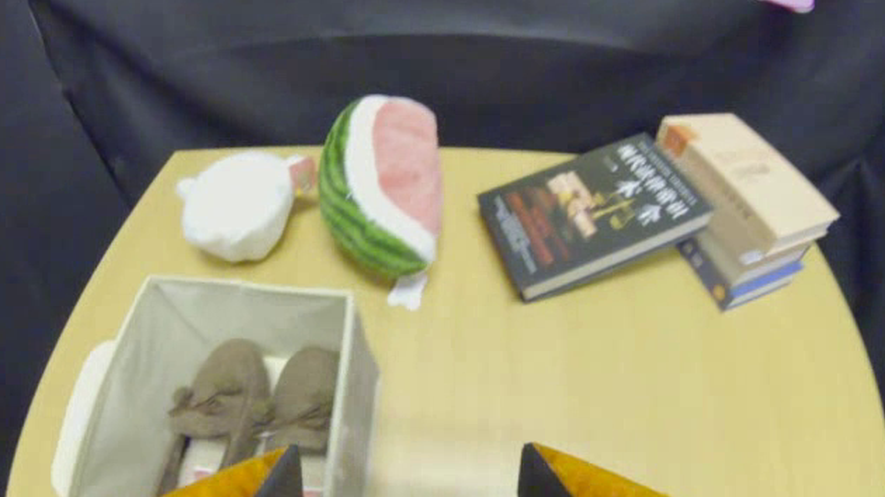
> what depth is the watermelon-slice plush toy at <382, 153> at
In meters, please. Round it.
It's about 0.51 m away.
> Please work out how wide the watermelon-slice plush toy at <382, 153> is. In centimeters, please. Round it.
Approximately 14 cm.
